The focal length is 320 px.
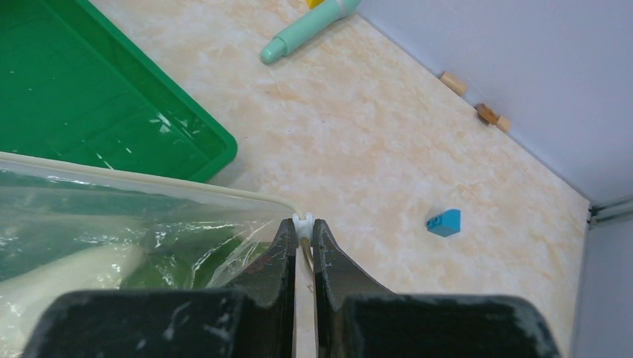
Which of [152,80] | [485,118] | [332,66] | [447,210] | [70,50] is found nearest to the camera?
[152,80]

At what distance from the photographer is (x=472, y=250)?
458 millimetres

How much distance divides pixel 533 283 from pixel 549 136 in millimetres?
277

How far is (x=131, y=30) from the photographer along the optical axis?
41.5 centimetres

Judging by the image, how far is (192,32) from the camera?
0.446m

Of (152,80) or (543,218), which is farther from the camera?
(543,218)

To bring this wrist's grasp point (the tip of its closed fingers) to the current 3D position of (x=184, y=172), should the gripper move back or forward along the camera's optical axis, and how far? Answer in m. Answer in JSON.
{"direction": "forward", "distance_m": 0.213}

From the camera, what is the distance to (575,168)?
0.596m

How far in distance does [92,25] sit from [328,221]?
1.130 feet

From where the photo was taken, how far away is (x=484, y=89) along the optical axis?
0.589 meters

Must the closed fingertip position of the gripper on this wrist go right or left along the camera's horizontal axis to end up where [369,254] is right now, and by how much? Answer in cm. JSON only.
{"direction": "right", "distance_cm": 7.0}

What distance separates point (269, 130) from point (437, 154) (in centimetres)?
26.9

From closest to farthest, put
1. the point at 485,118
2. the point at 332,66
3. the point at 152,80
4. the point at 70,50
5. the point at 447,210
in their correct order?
the point at 152,80
the point at 70,50
the point at 447,210
the point at 332,66
the point at 485,118

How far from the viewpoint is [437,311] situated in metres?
0.032

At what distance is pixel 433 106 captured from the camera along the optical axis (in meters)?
0.552

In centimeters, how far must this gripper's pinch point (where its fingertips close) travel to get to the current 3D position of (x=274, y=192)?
24.9

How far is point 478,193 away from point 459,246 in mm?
104

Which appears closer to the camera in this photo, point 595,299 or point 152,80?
point 152,80

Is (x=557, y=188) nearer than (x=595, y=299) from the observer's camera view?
No

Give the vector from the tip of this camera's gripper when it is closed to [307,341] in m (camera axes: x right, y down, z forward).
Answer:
(-0.005, 0.148, 0.189)

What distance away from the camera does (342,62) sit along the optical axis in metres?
0.522

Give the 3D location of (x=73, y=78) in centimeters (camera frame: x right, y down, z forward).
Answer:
(-27.6, -11.7, 36.2)

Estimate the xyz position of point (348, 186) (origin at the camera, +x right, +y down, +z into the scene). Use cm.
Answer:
(4.3, 0.6, 43.2)

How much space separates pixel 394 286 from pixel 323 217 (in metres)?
0.122

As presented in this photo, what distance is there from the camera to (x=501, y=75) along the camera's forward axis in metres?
0.554

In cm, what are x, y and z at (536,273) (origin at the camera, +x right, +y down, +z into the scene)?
(33.2, 13.9, 48.2)

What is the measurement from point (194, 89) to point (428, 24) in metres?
0.412
